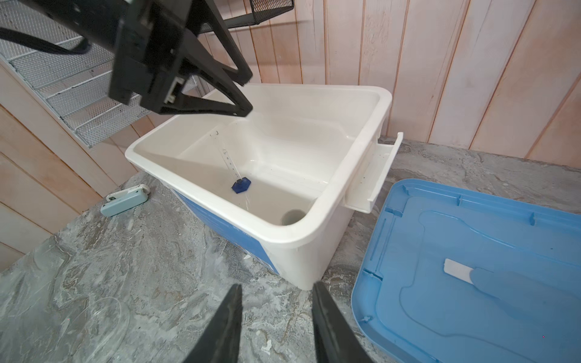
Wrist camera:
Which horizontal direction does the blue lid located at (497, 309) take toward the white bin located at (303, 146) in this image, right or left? Left
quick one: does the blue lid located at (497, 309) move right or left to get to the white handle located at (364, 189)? Left
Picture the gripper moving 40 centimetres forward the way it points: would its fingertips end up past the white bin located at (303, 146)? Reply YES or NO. YES
